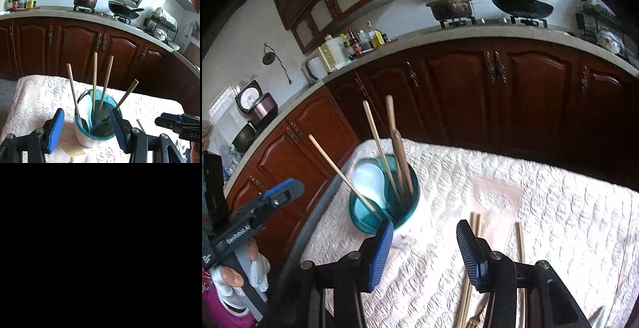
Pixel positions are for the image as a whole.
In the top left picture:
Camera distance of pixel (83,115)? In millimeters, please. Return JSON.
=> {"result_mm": 234}
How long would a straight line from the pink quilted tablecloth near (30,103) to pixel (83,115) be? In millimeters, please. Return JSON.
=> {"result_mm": 201}
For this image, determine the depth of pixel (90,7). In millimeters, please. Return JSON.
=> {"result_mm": 794}
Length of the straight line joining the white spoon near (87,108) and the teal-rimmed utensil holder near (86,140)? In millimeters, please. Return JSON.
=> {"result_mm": 79}
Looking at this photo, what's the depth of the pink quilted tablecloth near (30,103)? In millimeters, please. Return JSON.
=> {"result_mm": 289}
